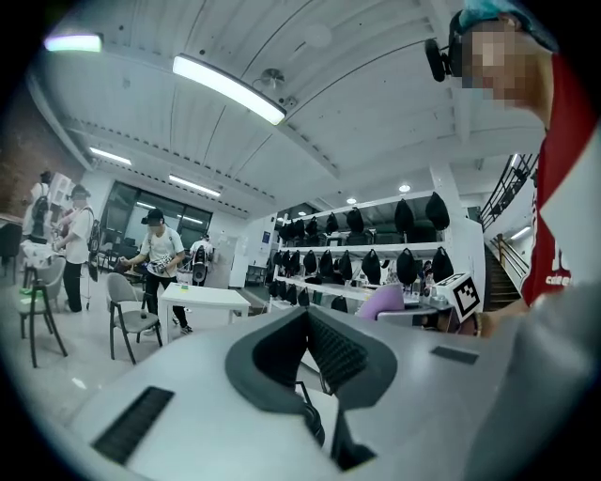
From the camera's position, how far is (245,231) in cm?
473.5

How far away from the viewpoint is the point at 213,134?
1683mm

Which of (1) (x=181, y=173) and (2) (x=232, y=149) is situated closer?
(2) (x=232, y=149)

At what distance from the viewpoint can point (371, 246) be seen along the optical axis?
1.163 metres

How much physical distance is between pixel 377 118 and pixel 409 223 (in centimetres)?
132.8

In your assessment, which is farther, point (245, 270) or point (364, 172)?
point (245, 270)

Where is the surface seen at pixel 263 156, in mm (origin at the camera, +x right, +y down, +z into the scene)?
(-681, -1401, 2173)

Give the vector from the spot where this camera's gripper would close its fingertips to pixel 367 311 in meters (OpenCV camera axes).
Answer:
(0.117, 0.089, 0.135)

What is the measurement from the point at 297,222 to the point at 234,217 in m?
3.608

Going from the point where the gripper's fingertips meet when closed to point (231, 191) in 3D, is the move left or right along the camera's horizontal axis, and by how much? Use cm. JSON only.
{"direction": "left", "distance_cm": 195.2}

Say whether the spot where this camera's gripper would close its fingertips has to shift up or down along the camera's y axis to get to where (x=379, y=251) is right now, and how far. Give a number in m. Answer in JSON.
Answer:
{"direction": "down", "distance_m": 0.056}

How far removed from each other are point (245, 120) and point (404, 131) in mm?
2051

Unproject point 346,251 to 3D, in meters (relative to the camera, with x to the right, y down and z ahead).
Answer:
(0.408, 0.120, 1.291)

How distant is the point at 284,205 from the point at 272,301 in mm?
2373

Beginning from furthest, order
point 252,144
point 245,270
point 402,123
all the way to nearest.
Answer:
point 245,270
point 252,144
point 402,123

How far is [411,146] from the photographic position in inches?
58.54

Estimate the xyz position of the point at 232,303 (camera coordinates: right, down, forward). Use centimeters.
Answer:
(-68.1, 62.9, 120.7)

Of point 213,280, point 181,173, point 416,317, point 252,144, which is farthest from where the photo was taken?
point 213,280

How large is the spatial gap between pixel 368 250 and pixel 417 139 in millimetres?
1702

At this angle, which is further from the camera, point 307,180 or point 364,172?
point 307,180

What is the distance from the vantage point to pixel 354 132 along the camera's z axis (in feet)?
5.034

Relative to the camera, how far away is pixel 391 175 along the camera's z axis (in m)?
1.745

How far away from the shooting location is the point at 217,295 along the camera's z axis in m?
1.332

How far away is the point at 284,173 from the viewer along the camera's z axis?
259.5 centimetres

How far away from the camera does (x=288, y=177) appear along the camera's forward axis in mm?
2693

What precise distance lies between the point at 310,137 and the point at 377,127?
887 mm

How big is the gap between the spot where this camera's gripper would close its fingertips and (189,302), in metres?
1.369
